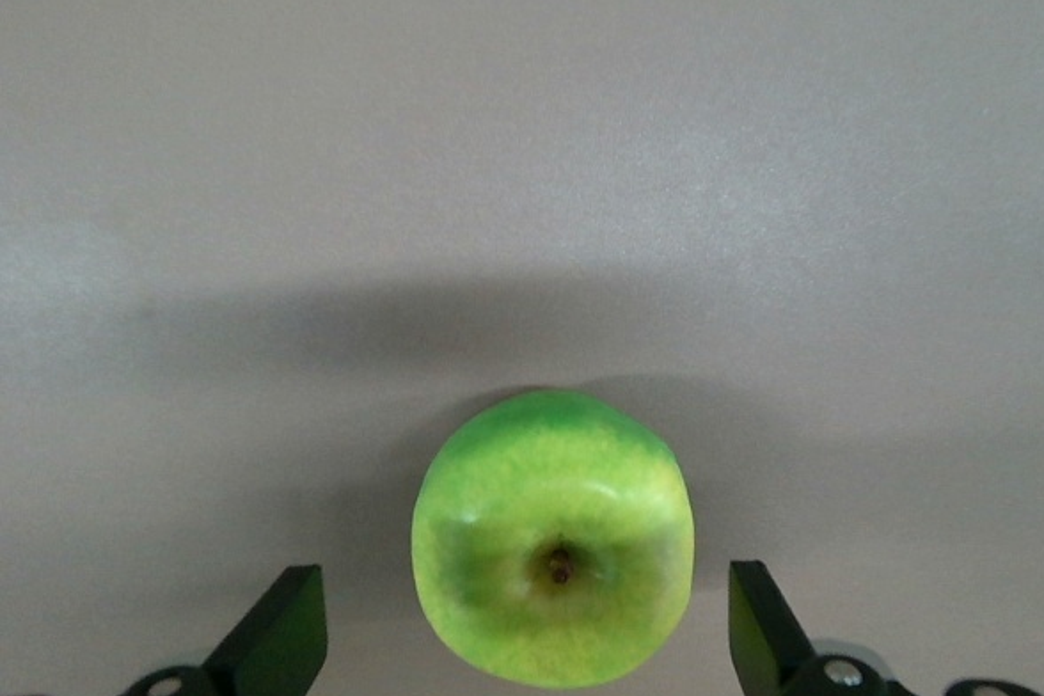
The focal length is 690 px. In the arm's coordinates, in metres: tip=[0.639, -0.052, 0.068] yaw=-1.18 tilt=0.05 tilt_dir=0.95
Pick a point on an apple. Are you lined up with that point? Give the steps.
Apple: pixel (553, 510)
Going straight down, the gripper lands at: (530, 560)
Error right in the picture ≈ 0.005 m
Error up in the picture ≈ 0.013 m
Picture right, in the arm's axes = (cos(yaw), sin(yaw)) = (cos(-1.18), sin(-1.18)) = (0.381, -0.925)
Picture up, in the arm's axes = (-sin(yaw), cos(yaw)) = (0.925, 0.381)
Move = error right × picture right + error up × picture up = 0.005 × (0.381, -0.925) + 0.013 × (0.925, 0.381) = (0.014, 0.000) m
Goal = tip + move = (0.639, -0.052) + (0.014, 0.000) = (0.653, -0.052) m
Length of the move = √(0.014² + 0.000²) = 0.014 m
Lined up (within 0.02 m)? 0.014 < 0.02, so yes
